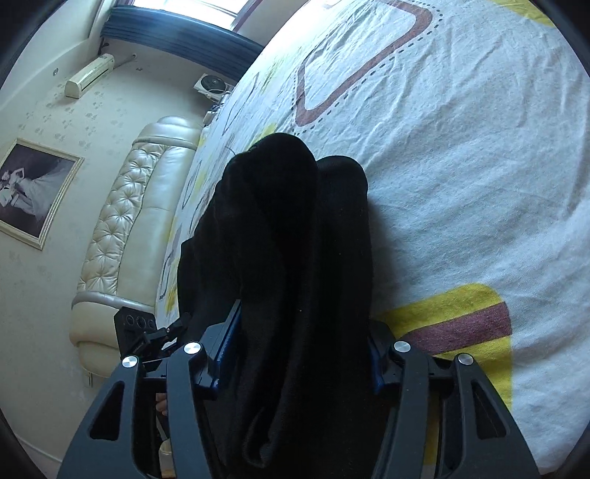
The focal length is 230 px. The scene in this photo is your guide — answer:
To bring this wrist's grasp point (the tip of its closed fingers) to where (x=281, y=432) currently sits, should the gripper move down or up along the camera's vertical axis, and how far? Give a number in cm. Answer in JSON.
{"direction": "down", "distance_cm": 3.9}

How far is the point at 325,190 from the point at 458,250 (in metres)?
0.066

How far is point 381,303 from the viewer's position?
0.327 ft

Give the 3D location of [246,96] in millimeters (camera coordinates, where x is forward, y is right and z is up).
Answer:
(603, -171, 483)

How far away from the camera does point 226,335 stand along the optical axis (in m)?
0.088

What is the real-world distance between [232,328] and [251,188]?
0.206ft

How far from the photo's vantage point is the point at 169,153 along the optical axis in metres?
1.368

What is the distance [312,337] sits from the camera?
0.277ft

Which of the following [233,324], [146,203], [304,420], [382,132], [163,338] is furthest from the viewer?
[146,203]

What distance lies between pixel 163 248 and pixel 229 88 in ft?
7.342

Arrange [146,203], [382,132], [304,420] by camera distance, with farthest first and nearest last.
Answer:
[146,203] → [382,132] → [304,420]

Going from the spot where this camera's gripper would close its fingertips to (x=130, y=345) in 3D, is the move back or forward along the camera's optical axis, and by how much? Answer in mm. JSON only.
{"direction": "forward", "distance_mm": 88}

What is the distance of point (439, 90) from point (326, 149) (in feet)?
0.326

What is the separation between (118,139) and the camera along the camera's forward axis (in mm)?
1377

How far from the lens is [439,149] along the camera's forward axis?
0.090m

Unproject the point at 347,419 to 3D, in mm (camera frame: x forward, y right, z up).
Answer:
(73, 20, -73)

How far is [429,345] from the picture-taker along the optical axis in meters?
0.075

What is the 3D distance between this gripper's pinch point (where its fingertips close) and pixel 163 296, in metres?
0.958

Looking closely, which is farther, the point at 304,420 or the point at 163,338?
the point at 163,338

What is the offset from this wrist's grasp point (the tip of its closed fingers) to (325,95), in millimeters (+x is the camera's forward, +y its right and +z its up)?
(66, 26, 193)

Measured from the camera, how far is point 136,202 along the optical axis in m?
1.132

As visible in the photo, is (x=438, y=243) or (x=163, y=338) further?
(x=163, y=338)

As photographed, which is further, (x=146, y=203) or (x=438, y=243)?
(x=146, y=203)

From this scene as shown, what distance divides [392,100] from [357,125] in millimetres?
34

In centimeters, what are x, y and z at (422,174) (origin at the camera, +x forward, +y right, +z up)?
(9.6, 6.1, 3.6)

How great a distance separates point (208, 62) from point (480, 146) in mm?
3269

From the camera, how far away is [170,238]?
1061 millimetres
